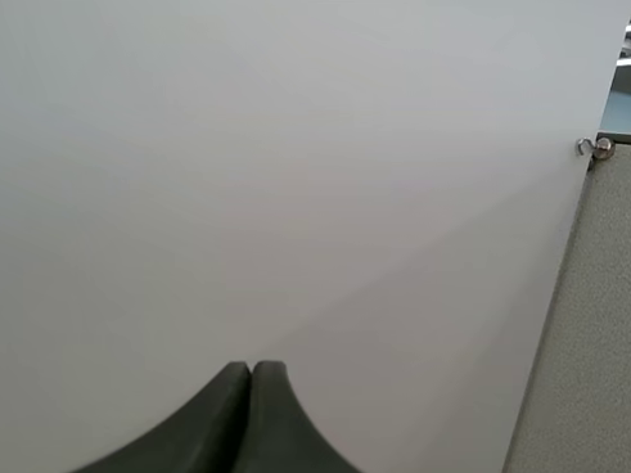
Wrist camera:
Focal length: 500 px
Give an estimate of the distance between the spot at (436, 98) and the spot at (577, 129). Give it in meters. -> 0.143 meters.
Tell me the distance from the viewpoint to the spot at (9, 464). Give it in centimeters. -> 41.3 centimeters.
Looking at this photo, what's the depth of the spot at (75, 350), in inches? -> 15.6 inches.
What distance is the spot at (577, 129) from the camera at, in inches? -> 17.6 inches.
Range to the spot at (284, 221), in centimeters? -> 40.7 centimeters.
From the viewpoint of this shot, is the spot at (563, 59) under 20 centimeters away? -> No.
